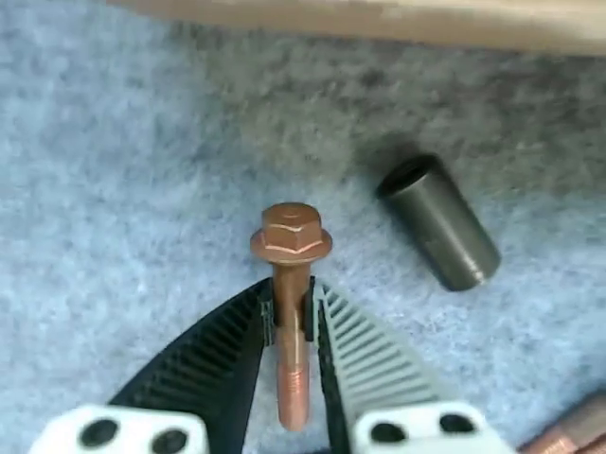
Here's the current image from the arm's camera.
I'm curious how wide the sleeve is. [cm]
=> 1.6 cm.
Next: overall length of the sleeve. [cm]
=> 3.6 cm.
need distance the sleeve at column 438, row 223 to the bolt at column 291, row 284
[cm]
=> 4.0 cm.
